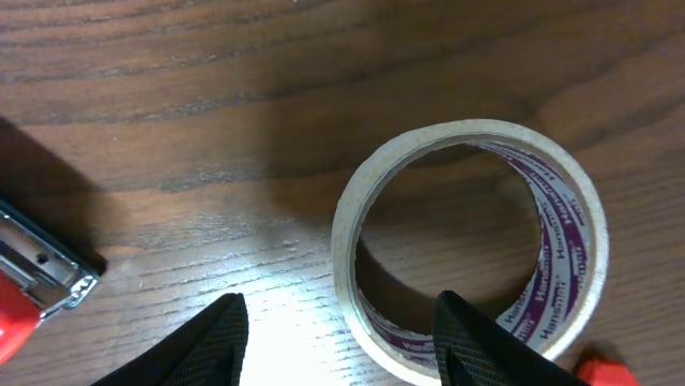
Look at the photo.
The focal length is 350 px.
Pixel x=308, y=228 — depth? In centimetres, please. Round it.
approximately 13 centimetres

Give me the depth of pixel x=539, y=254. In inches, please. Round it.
approximately 5 inches

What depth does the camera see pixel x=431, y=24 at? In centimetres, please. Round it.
approximately 13 centimetres

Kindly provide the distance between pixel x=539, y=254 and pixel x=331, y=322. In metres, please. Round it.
approximately 0.09 metres

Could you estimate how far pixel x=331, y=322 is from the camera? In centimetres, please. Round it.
approximately 14 centimetres

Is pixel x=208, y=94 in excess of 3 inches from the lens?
yes

